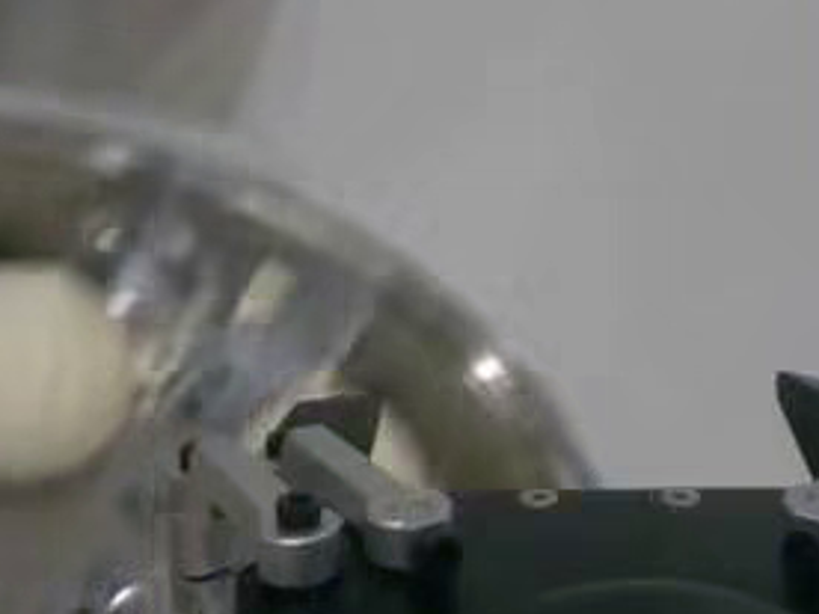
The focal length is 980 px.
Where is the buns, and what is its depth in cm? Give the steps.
Pixel: (4, 375)
Edges: (8, 262), (8, 484)
Apparent span = 484 - 262 = 222 px
Physical span: about 7.4 cm
Depth = focal length * physical span / apparent span = 980 * 7.4 / 222 = 32.7 cm
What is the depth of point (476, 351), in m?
0.374
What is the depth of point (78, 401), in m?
0.316
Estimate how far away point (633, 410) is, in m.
0.581
